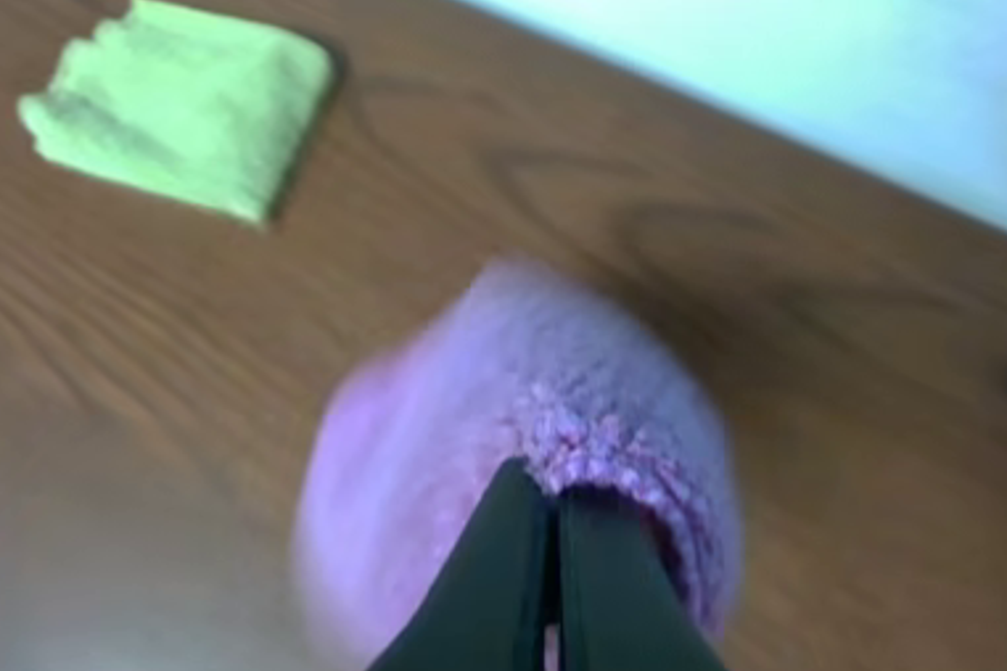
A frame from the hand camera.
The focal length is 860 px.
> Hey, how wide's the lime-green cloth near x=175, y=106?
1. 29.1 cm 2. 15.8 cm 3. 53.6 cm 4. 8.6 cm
2
